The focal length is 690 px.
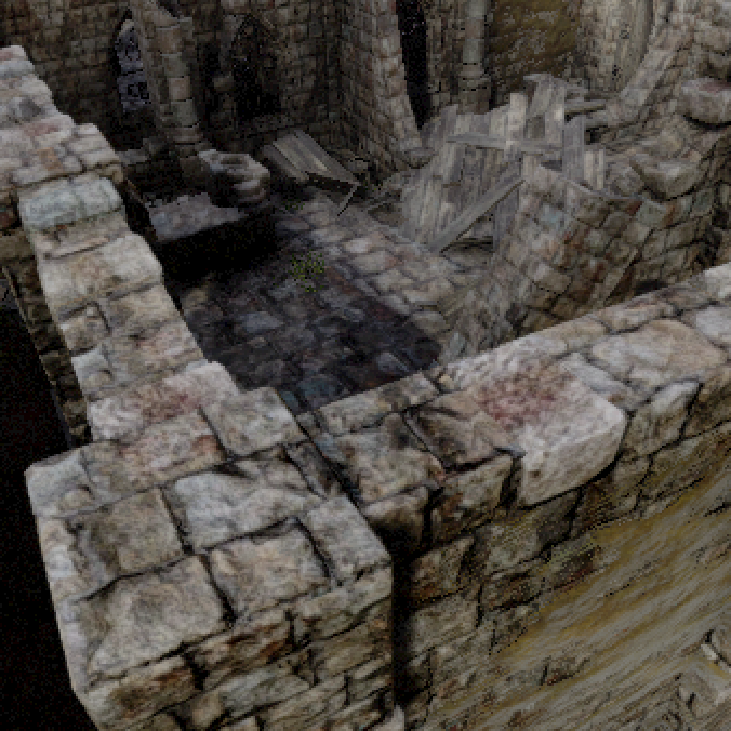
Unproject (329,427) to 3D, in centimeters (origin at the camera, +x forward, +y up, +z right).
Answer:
(346, -32, -19)

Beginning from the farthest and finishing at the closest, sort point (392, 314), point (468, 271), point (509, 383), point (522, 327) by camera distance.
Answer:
point (468, 271), point (392, 314), point (522, 327), point (509, 383)

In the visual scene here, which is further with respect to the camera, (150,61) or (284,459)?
(150,61)

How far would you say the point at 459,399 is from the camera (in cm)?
362

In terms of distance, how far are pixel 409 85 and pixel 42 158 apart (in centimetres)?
1977

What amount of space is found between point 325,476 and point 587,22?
27103 mm

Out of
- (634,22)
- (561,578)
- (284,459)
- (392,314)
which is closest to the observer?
(284,459)

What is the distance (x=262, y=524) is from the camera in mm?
2909

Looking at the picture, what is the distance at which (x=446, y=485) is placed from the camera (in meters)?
3.15

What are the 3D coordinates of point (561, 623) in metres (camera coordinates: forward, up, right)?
(4.55, -1.72, 1.28)

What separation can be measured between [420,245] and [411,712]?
568 inches

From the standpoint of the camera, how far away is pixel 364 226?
61.4 ft

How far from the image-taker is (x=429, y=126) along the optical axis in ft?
68.2

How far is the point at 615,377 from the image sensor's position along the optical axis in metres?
3.75

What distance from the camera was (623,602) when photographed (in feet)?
15.8

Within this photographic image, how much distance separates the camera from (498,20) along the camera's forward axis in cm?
2427

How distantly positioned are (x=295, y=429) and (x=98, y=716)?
1511 millimetres

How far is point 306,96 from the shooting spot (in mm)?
22277

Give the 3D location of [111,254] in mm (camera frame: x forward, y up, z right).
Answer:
(4835, 770, -1799)

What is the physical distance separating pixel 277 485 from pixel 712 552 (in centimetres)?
359

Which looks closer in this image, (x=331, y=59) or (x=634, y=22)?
(x=331, y=59)

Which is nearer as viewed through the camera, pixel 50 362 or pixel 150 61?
pixel 50 362

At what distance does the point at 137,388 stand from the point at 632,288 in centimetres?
968
